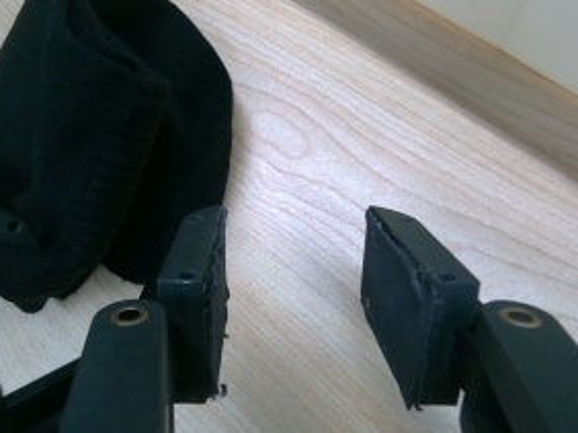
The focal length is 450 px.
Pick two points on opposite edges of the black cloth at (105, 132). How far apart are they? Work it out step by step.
Physical size ≈ 10.4 cm
Opposite edges: (14, 301), (173, 7)
Size in the image = sqrt((173 - 14)^2 + (301 - 7)^2) = 334 px
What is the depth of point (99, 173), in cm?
11.3
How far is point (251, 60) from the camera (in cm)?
16.3
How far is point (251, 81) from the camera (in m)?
0.160
